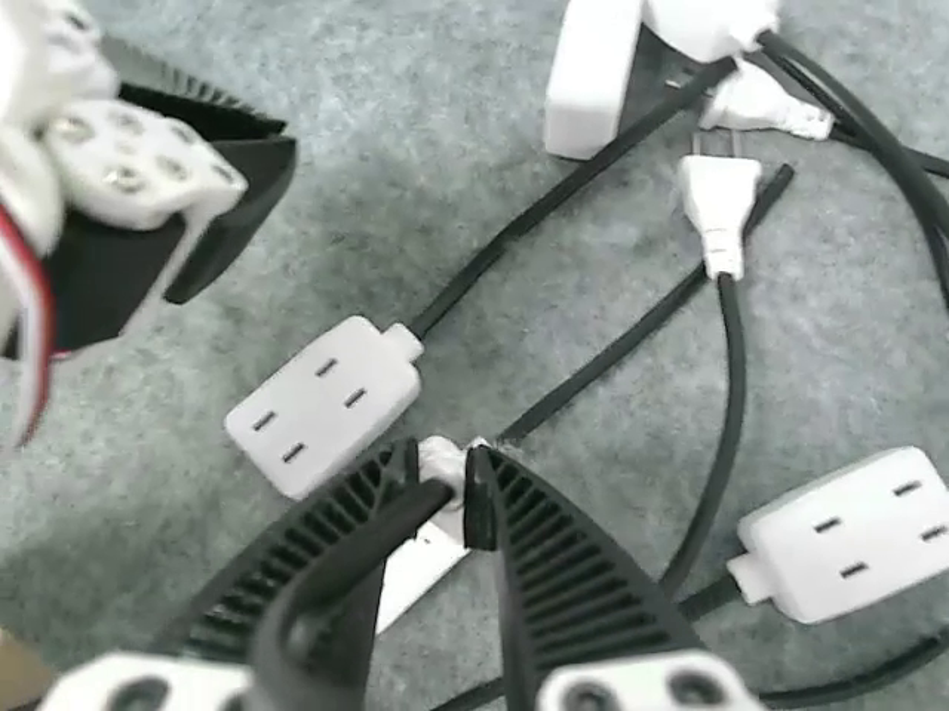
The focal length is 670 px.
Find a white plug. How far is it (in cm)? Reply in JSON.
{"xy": [598, 40], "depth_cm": 19.1}
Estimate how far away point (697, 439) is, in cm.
19.3
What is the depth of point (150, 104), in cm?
14.6
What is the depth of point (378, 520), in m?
0.100
